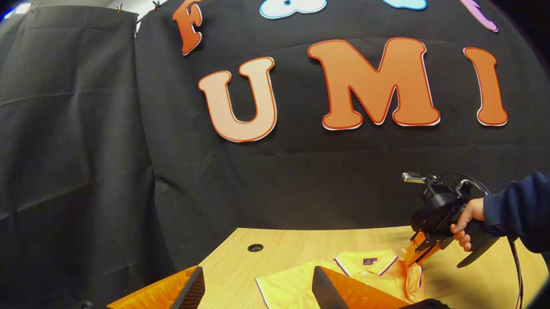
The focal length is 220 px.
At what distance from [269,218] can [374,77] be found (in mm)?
680

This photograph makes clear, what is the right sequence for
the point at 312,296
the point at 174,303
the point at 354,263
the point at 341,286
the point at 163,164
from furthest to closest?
the point at 163,164, the point at 354,263, the point at 312,296, the point at 341,286, the point at 174,303

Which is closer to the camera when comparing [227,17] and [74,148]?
[74,148]

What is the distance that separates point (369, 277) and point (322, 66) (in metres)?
0.672

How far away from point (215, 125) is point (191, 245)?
0.595m

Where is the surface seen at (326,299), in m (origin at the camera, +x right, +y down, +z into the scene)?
(0.036, 0.103, 0.104)

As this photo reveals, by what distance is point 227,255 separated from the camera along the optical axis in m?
0.620

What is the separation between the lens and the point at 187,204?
2.674 feet

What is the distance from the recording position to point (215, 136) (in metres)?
0.818

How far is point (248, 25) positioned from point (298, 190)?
71.7 centimetres

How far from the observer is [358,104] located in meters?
0.596

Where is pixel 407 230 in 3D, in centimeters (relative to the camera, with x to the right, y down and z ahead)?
(47.9, 28.5, 61.0)

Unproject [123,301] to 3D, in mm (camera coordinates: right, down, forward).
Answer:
(-82, 89, 67)

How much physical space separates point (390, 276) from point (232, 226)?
0.668 metres

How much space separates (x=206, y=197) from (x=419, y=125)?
830 mm

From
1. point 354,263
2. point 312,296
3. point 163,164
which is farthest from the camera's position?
point 163,164

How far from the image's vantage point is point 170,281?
10.6 centimetres

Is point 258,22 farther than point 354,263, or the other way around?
point 258,22

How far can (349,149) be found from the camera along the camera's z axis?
651 mm

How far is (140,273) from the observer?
633mm

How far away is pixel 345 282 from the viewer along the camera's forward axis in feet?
0.371

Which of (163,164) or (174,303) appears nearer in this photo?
(174,303)

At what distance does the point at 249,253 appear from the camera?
0.629 metres
